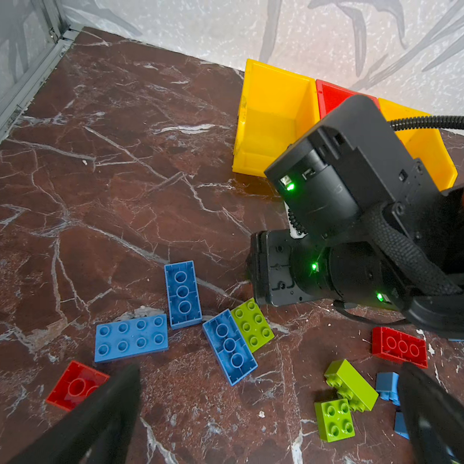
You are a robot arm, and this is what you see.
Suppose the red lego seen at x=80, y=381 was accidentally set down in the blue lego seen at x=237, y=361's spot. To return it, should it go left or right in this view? left
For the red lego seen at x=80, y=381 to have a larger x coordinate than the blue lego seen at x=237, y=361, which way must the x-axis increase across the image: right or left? left
